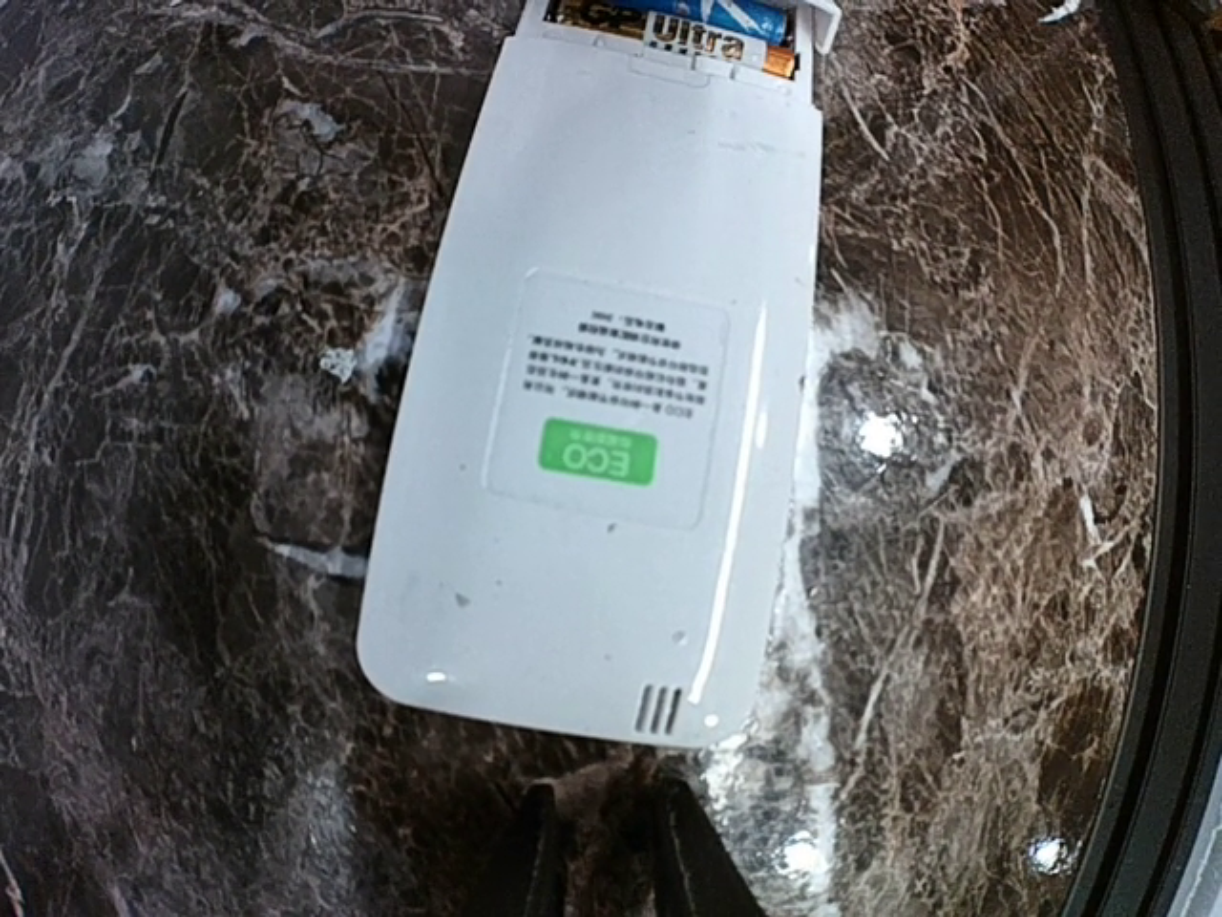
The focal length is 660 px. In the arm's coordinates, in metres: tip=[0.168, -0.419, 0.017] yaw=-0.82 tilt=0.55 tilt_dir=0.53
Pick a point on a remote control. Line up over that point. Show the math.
Remote control: at (611, 383)
Where the gripper would land: (606, 797)
Gap right in the picture ≈ -0.001 m
Gap up in the picture ≈ 0.062 m
Picture right, in the arm's axes = (cos(yaw), sin(yaw)) = (cos(-0.82), sin(-0.82)) = (0.682, -0.731)
Picture up, in the arm's axes = (-sin(yaw), cos(yaw)) = (0.731, 0.682)
Move = gap right * picture right + gap up * picture up = -0.001 * (0.682, -0.731) + 0.062 * (0.731, 0.682) = (0.045, 0.043) m
Goal = tip + move = (0.168, -0.419) + (0.045, 0.043) = (0.213, -0.376) m
Length of the move = sqrt(0.045^2 + 0.043^2) = 0.062 m
Lined up to begin with (within 0.02 m)? 0.062 >= 0.02, so no
